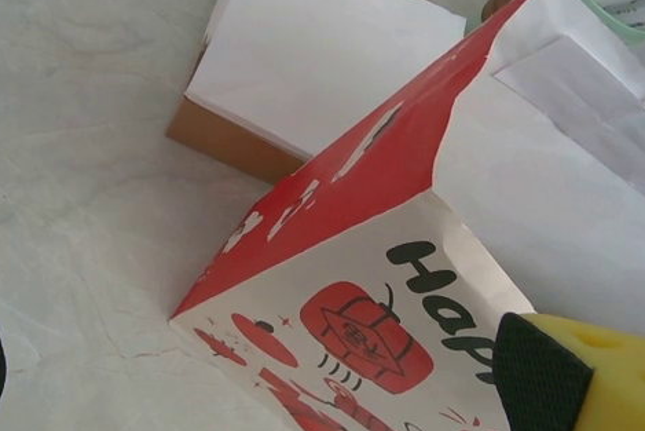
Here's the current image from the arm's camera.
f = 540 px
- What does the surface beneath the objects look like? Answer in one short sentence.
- It is a pale grey surface with faint marble-like veining.
- Relative to my gripper, is the brown box at column 307, row 64 on the left or the right?
- Right.
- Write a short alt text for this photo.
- Festive red-and-white paper container on pale surface
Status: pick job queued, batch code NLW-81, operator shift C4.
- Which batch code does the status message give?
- NLW-81
- What is the projected distance from the fingertips to the brown box at column 307, row 64 along the approach direction in metres?
- Around 0.316 m.
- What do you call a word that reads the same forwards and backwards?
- A palindrome
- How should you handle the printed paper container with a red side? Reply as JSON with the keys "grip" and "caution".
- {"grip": "pinch one upper edge gently", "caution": "avoid squeezing hard, as the thin sides could crease or tear"}
- How far should the end effector advance along its axis to be level with the bag at column 389, row 263 in metres?
- Around 0.050 m.
